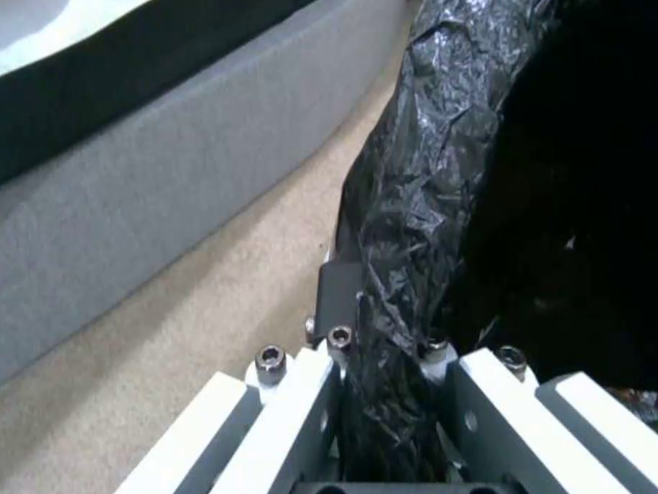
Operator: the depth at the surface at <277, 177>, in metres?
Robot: Somewhere near 0.600 metres.
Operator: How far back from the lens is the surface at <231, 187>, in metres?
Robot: Approximately 0.530 metres.
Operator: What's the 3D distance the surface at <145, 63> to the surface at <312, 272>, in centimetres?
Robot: Somewhere around 27.6 centimetres.
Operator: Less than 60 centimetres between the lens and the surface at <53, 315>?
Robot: yes
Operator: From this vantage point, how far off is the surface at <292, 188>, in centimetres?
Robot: 60.4 centimetres from the camera.
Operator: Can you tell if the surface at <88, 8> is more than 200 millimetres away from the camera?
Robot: yes
